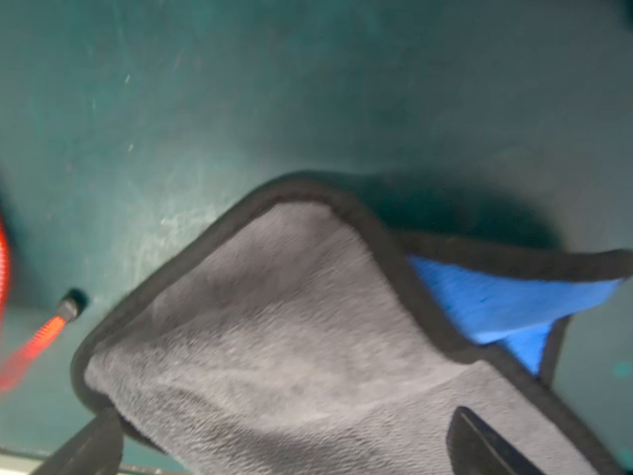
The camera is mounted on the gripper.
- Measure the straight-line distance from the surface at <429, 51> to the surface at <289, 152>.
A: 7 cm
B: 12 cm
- A: 7 cm
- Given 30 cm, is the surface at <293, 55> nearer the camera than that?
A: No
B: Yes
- B: Yes
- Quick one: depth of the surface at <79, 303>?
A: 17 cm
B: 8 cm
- A: 17 cm
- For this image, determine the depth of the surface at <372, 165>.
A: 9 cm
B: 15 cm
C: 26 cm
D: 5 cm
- B: 15 cm
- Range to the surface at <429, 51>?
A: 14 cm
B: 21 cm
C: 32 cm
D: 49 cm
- A: 14 cm
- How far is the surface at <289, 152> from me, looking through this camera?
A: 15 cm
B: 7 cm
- A: 15 cm
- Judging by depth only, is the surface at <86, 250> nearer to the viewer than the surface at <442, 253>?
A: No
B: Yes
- A: No
